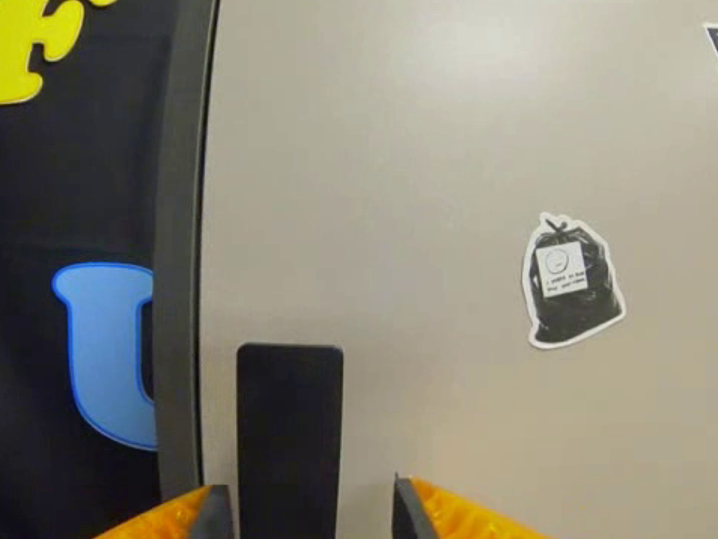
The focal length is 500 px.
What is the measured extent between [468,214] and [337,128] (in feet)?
0.179

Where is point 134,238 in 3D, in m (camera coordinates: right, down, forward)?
(-0.300, -0.047, 0.594)

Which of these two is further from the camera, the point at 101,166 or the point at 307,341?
the point at 101,166

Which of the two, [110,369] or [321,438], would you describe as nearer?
[321,438]

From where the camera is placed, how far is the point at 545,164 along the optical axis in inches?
6.32

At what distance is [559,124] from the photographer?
162mm

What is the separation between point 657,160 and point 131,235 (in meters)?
0.607

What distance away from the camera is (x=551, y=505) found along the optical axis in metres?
0.153

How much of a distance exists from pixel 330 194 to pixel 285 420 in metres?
0.082

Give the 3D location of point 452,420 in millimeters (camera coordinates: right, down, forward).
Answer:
(32, 57, 151)

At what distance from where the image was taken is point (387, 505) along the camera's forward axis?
0.477 feet

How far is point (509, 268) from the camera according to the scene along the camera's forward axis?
15.7cm

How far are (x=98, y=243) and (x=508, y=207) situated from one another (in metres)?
0.599

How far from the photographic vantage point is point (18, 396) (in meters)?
0.555

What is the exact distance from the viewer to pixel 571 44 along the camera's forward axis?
6.52 inches

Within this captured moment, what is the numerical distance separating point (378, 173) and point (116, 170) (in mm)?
594

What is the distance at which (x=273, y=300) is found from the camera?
0.483 ft

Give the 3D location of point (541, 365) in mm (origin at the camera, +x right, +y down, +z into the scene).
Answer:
(64, 37, 156)

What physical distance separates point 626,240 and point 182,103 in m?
0.170

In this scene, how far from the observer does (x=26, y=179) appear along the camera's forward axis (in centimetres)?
58.9
